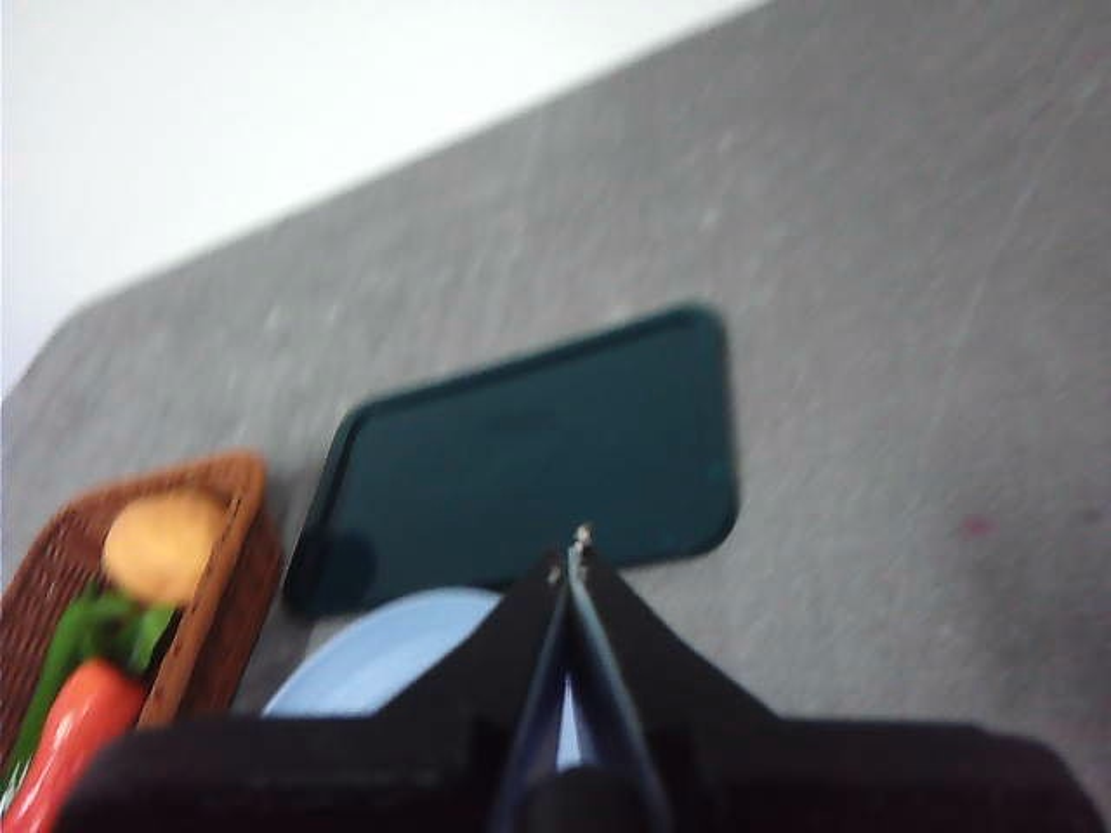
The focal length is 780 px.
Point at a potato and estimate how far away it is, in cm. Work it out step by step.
Position in the image: (162, 547)
Endpoints: (135, 599), (186, 489)
Size in the image = √((186 - 135)² + (599 - 489)²) = 121 px
Actual size ≈ 6.6 cm
Depth = focal length × actual size / size in the image = 780 × 6.6 / 121 = 42.5 cm
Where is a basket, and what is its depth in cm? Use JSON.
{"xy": [223, 611], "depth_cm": 40.9}
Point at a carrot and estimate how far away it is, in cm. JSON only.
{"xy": [68, 745], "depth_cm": 38.9}
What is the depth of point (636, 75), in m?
0.67
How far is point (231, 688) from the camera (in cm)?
42.2
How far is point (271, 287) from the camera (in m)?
0.74
